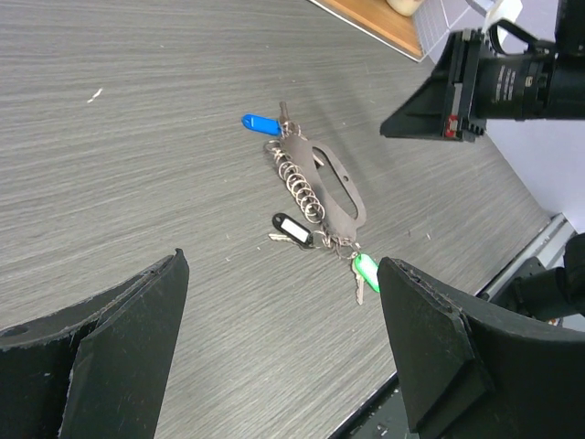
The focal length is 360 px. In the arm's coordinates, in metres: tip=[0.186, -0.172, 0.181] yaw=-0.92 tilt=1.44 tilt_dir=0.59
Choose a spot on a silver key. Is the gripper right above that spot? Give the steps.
Silver key: pixel (360, 281)
Where the gripper would land: (189, 346)
Offset right in the image: about 0.171 m
Offset up in the image: about 0.085 m
Image right, in the arm's axes = (cos(yaw), sin(yaw)) = (cos(-0.92), sin(-0.92)) = (0.606, -0.796)
Image up, in the arm's axes = (-sin(yaw), cos(yaw)) = (0.796, 0.606)
Move = offset right * image right + offset up * image up = 0.171 * (0.606, -0.796) + 0.085 * (0.796, 0.606) = (0.171, -0.085) m
Goal = tip + move = (0.186, -0.172) + (0.171, -0.085) = (0.357, -0.257) m
Length of the move = sqrt(0.171^2 + (-0.085)^2) = 0.191 m
Lined up (within 0.02 m)? 0.191 >= 0.02, so no
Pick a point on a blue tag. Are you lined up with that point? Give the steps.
Blue tag: pixel (259, 123)
Where the gripper would land: (189, 346)
Offset right in the image: about 0.041 m
Offset up in the image: about 0.253 m
Image right, in the arm's axes = (cos(yaw), sin(yaw)) = (cos(-0.92), sin(-0.92)) = (0.606, -0.796)
Image up, in the arm's axes = (-sin(yaw), cos(yaw)) = (0.796, 0.606)
Move = offset right * image right + offset up * image up = 0.041 * (0.606, -0.796) + 0.253 * (0.796, 0.606) = (0.226, 0.121) m
Goal = tip + move = (0.186, -0.172) + (0.226, 0.121) = (0.412, -0.051) m
Length of the move = sqrt(0.226^2 + 0.121^2) = 0.256 m
Lined up (within 0.02 m)? 0.256 >= 0.02, so no
